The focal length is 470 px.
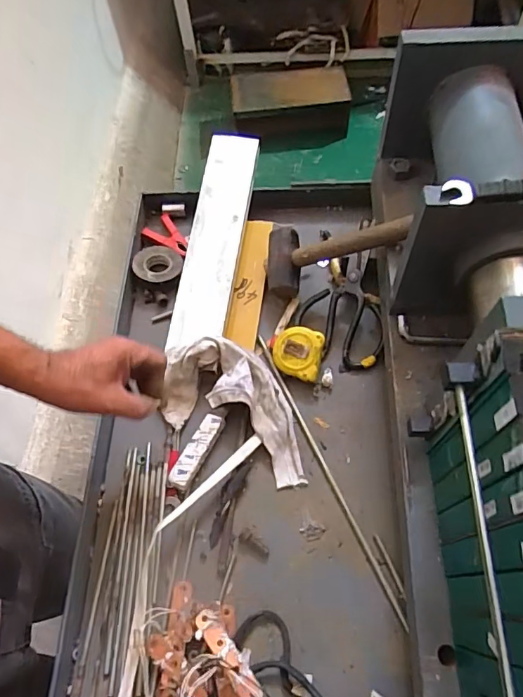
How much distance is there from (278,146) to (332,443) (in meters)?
1.75

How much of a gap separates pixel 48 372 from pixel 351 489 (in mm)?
376

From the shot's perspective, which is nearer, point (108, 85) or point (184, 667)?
point (184, 667)

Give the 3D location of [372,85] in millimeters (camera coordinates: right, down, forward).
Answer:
(459, -1073, 1999)

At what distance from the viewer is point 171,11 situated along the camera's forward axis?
182.0 centimetres

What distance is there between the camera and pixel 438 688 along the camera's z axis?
1.344ft

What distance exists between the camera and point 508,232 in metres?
0.46

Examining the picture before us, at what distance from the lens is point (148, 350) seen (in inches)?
19.69

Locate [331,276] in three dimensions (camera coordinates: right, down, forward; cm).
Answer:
(10.9, -11.0, 73.5)

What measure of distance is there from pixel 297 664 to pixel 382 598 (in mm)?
119

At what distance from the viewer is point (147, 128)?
179.9 cm

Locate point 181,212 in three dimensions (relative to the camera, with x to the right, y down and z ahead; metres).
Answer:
(-0.135, -0.227, 0.813)

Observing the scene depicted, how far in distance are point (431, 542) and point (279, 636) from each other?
20.3cm

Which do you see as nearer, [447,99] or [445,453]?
[445,453]

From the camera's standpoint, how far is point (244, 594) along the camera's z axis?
20.95 inches

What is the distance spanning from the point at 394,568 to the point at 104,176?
1496 mm

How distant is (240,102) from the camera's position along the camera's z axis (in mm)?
1816

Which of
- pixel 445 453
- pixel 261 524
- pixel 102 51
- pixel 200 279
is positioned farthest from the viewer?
pixel 102 51

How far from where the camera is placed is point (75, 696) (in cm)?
49.6

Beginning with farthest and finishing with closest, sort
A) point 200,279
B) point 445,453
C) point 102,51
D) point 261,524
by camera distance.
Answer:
1. point 102,51
2. point 200,279
3. point 261,524
4. point 445,453

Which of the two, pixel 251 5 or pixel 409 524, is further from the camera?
pixel 251 5

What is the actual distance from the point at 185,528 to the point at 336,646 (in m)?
0.22

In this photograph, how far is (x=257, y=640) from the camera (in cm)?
50.3
